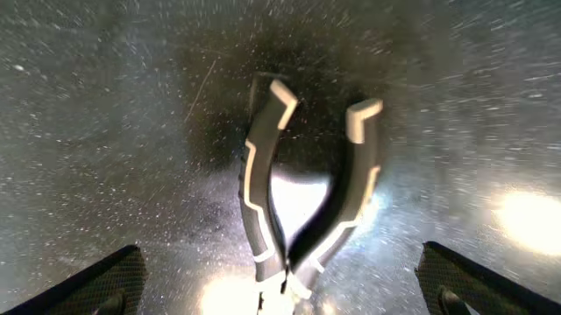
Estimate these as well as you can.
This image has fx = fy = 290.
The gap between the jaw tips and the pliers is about 4.3 centimetres.
